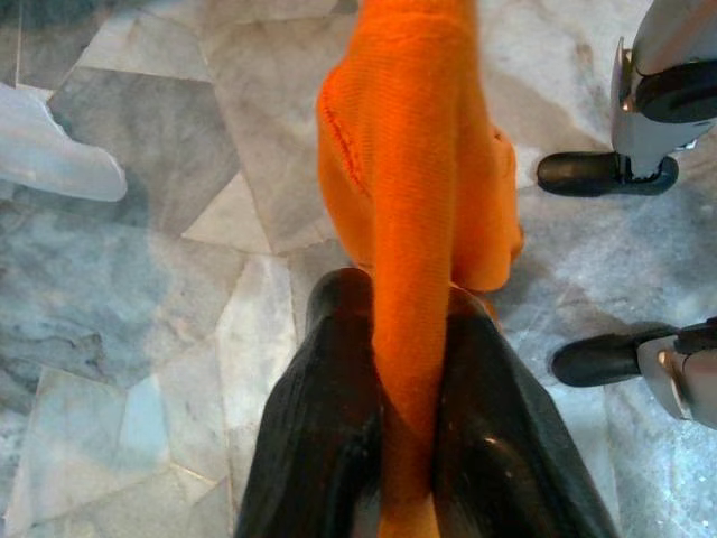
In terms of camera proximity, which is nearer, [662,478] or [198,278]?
[662,478]

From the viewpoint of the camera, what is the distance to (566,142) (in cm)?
68.7

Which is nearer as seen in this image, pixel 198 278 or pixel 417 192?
pixel 417 192

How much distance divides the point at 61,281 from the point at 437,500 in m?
1.012

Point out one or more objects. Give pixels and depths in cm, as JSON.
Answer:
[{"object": "orange fabric", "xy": [416, 225], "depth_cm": 6.1}]

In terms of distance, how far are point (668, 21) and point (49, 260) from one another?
1024 millimetres

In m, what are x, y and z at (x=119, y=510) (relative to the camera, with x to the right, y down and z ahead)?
(-0.434, 0.434, 0.801)

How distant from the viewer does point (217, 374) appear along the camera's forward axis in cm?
78.1

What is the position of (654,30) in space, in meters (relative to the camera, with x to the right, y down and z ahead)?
(0.221, -0.179, 0.338)

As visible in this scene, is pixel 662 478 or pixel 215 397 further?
pixel 215 397

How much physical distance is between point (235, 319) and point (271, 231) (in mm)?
166

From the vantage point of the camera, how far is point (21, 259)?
90.2 centimetres

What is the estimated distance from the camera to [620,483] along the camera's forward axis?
0.632 metres

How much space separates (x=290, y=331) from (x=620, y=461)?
528 mm

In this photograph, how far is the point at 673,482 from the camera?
0.621 metres

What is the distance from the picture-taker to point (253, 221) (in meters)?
0.796

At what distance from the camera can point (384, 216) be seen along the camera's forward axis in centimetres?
6.3

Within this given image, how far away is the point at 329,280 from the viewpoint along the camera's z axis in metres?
0.088
